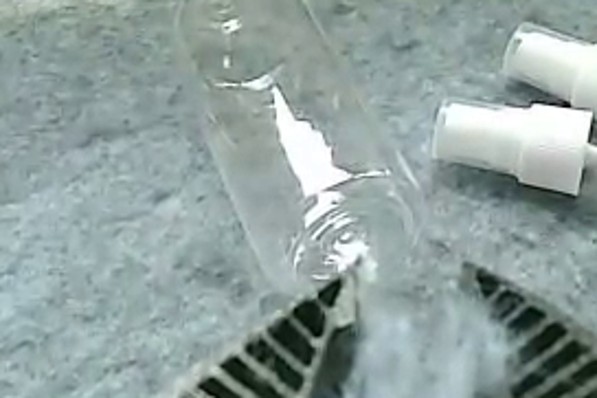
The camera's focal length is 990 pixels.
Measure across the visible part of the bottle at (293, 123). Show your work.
Physical span: about 4.7 cm
Edge pixels: (213, 157), (358, 96)
Span in pixels = sqrt((358 - 213)^2 + (157 - 96)^2) = 157 px
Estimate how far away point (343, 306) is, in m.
0.130
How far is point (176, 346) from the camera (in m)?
0.229
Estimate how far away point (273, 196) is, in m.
0.263
